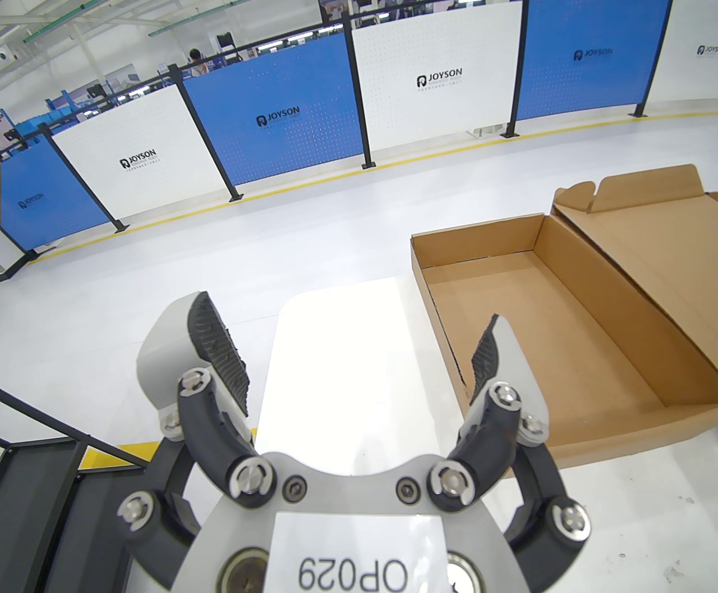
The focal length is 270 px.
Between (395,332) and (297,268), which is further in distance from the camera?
(297,268)

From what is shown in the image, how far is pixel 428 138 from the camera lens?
253.2cm

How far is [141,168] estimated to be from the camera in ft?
8.057

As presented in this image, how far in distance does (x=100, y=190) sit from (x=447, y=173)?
3.324 meters

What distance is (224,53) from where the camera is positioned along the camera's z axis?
201.0 cm

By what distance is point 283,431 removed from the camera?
0.310m

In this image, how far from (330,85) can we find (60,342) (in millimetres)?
2773

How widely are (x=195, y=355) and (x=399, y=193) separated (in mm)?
2202

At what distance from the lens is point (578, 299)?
1.154ft

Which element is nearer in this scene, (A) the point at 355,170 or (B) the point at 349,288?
(B) the point at 349,288

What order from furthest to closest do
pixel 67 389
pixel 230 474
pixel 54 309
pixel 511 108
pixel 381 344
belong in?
pixel 511 108 > pixel 54 309 > pixel 67 389 > pixel 381 344 > pixel 230 474

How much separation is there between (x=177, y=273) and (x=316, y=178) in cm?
150.9

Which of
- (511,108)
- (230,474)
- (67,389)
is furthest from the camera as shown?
(511,108)

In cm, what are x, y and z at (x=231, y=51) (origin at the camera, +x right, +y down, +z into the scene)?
(-93.0, -199.3, 200.6)

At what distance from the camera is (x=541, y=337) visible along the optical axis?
0.329 metres

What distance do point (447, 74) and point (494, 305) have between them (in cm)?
273.0

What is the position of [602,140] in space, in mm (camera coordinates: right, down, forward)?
(2198, -1400, 2133)

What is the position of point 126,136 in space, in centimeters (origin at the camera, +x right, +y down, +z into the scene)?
(-198.9, -148.3, 226.2)

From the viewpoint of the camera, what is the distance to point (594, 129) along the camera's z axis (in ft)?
7.587

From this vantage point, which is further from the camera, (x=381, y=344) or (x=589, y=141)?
(x=589, y=141)

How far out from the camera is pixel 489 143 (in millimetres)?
2415

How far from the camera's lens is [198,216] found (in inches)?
100.20

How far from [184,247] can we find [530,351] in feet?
8.129
